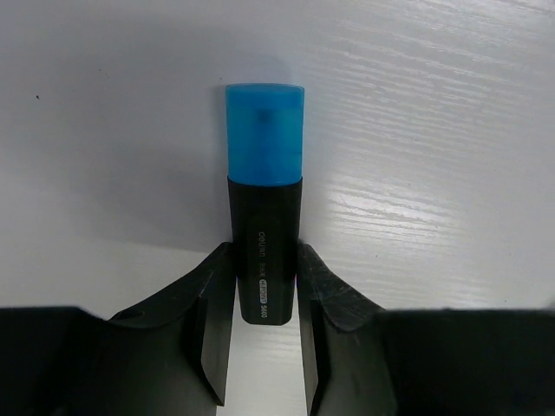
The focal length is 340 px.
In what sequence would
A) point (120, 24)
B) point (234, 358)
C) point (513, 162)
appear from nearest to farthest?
point (234, 358)
point (120, 24)
point (513, 162)

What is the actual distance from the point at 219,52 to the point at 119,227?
0.083 meters

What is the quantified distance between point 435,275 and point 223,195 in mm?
104

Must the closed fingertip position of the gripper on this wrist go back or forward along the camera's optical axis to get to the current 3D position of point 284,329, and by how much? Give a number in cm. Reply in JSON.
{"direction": "forward", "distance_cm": 2.4}

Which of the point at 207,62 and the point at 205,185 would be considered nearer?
the point at 207,62

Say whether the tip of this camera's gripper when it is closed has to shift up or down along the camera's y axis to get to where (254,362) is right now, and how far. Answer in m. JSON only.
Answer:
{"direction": "down", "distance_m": 0.066}

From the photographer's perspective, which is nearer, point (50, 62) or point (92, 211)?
point (50, 62)

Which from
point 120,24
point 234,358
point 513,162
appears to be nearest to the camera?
point 234,358

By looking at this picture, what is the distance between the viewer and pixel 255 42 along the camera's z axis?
11.1 centimetres

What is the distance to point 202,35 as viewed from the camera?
110mm

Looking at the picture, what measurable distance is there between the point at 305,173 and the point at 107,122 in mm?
76

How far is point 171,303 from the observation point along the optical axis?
0.081 m

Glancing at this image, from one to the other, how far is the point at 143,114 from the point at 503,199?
0.479ft

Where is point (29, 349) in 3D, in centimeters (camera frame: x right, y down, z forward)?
(-2.4, 1.3, 3.2)

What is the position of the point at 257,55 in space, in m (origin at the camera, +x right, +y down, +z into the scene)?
(-0.008, -0.053, 0.113)

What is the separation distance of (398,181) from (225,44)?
8.2 centimetres

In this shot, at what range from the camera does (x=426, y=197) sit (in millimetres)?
139

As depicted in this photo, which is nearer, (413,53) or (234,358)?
(234,358)

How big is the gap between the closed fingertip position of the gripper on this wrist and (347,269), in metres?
0.038

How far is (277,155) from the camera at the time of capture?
115mm

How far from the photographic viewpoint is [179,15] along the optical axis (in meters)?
0.107

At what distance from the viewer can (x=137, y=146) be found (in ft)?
0.419

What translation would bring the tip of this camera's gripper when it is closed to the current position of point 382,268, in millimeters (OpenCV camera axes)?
(53, 9, 6)

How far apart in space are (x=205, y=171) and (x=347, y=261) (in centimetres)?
7.4

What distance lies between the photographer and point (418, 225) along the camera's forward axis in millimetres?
145

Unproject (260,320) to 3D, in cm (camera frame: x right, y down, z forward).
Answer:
(-0.8, 4.7, 14.7)

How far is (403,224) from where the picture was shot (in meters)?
0.144
